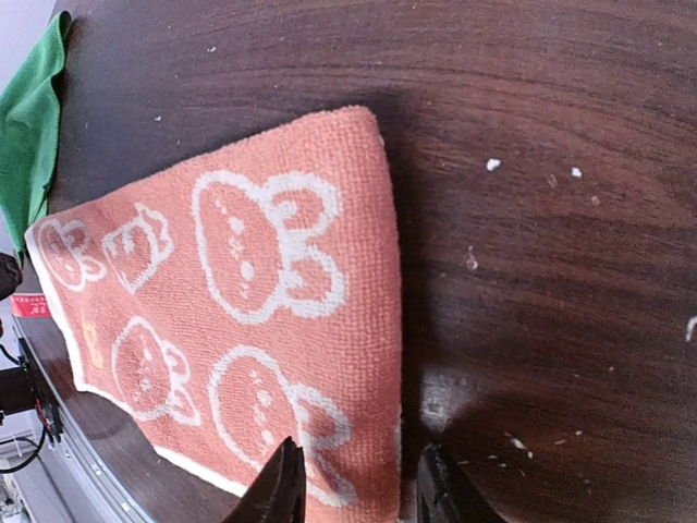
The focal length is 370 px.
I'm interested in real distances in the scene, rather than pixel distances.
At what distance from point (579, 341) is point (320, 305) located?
66 millimetres

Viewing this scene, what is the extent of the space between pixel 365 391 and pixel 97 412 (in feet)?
0.92

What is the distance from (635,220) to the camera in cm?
7.0

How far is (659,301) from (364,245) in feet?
0.24

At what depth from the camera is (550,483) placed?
0.08 meters

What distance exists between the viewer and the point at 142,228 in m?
0.14

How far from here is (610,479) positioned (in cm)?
7.2

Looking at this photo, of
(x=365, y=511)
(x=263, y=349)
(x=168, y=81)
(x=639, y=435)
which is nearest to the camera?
(x=639, y=435)

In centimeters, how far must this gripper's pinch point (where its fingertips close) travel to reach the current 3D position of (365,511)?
2.1

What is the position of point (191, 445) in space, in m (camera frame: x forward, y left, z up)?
(0.135, 0.070, -0.080)

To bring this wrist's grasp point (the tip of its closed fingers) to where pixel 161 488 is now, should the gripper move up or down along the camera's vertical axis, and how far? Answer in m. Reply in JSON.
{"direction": "down", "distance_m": 0.100}

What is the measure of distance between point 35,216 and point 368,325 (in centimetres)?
39.8

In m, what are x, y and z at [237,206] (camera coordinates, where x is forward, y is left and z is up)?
(0.106, 0.034, 0.016)

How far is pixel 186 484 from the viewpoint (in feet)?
0.57

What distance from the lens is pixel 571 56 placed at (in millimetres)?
73

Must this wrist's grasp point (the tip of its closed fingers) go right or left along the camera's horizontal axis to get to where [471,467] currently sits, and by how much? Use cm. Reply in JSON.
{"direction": "right", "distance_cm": 3.3}

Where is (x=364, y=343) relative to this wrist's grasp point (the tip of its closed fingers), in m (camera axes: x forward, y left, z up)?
(-0.004, -0.001, 0.034)

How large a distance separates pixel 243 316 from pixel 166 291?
46mm

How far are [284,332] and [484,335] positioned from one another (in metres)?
0.06

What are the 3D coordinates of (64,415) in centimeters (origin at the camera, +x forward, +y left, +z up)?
(31.0, 33.6, -18.1)

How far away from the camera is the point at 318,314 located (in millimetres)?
93

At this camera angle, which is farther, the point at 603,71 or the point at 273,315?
the point at 273,315

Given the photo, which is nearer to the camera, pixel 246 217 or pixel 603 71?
pixel 603 71

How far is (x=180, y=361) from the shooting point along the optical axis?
136 millimetres

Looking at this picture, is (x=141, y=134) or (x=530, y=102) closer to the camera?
(x=530, y=102)

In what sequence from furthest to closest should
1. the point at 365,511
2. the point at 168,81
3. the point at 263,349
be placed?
the point at 168,81 → the point at 263,349 → the point at 365,511

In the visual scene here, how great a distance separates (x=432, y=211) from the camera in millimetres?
96
